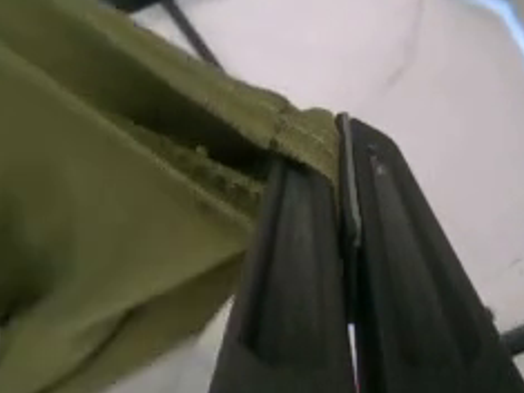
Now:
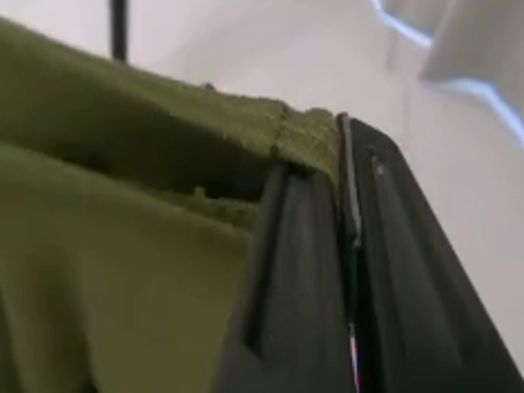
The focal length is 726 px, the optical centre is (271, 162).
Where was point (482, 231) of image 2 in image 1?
[472, 149]
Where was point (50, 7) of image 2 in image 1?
out of view
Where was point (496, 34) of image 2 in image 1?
out of view
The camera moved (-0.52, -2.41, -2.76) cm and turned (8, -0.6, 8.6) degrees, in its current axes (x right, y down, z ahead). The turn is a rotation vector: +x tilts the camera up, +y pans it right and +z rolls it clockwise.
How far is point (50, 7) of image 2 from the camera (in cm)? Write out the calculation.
Match in image 1: out of view, so can't triangulate
Estimated depth ≈ 139.3 cm
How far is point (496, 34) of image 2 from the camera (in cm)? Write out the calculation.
Match in image 1: out of view, so can't triangulate
Estimated depth ≈ 134.1 cm
